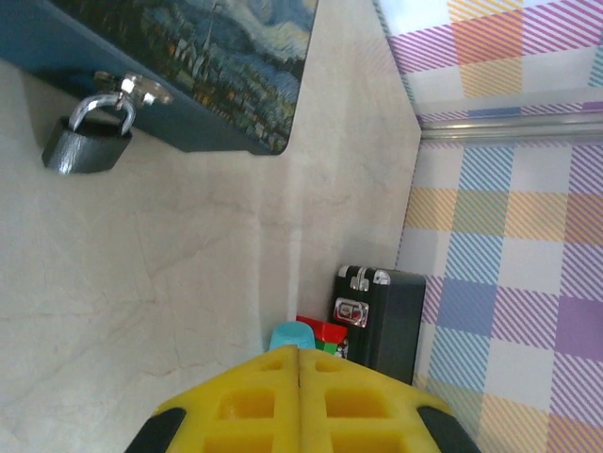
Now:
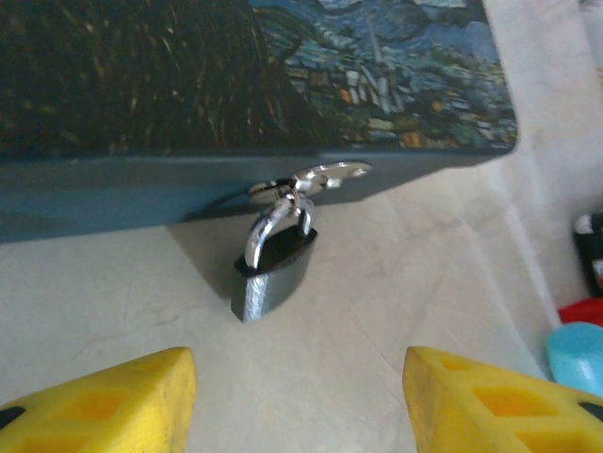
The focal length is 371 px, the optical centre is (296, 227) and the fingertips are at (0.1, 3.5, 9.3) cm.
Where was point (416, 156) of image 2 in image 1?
[202, 109]
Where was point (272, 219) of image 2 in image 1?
[100, 99]
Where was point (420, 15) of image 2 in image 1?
[250, 45]
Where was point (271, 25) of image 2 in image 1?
out of view
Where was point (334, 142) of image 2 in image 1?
[151, 65]
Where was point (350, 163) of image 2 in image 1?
[160, 86]
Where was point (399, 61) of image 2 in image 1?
[219, 56]
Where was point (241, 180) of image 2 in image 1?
[90, 58]
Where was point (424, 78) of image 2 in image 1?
[232, 76]
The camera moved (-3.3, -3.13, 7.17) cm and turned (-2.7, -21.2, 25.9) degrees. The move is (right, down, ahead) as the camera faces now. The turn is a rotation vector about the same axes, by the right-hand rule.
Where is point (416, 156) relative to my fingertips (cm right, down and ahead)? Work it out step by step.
Match in image 1: (202, 109)
Lens distortion: small
Corrected for the turn = (202, 109) rotated by (2.7, 21.2, -25.9) degrees = (292, 117)
Parallax in x = 292 - 416 = -124 px
Pixels from centre = 292 - 296 = -4 px
Depth = (focal length × move right - pixels from centre × move ahead) / parallax = (371 × (-3.3) - (-4) × 7.17) / (-124) = (-1224.3 - (-28.68)) / (-124) = -1195.62 / (-124) = 9.6 cm
Right of the camera = (x - centre x) × depth / focal length = (416 - 296) × 9.6 / 371 = 3.1 cm
Down from the camera = (y - centre y) × depth / focal length = (156 - 227) × 9.6 / 371 = -1.8 cm
Offset = (right, down, depth) - fingertips = (3.1, -1.8, 9.6) - (0.1, 3.5, 9.3) = (3.0, -5.3, 0.3) cm
Between the fingers? no
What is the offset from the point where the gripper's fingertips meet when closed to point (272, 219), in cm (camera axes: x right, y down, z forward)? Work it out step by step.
Match in image 1: (100, 99)
Lens distortion: small
Corrected for the turn = (100, 99) rotated by (2.7, 21.2, -25.9) degrees = (214, 157)
Parallax in y = 157 - 219 = -62 px
Pixels from centre = 157 - 227 = -70 px
Depth = (focal length × move down - pixels from centre × move ahead) / parallax = (371 × (-3.13) - (-70) × 7.17) / (-62) = (-1161.23 - (-501.9)) / (-62) = -659.33 / (-62) = 10.6 cm
Right of the camera = (x - centre x) × depth / focal length = (272 - 296) × 10.6 / 371 = -0.7 cm
Down from the camera = (y - centre y) × depth / focal length = (219 - 227) × 10.6 / 371 = -0.2 cm
Offset = (right, down, depth) - fingertips = (-0.7, -0.2, 10.6) - (0.1, 3.5, 9.3) = (-0.8, -3.7, 1.3) cm
Between the fingers? no
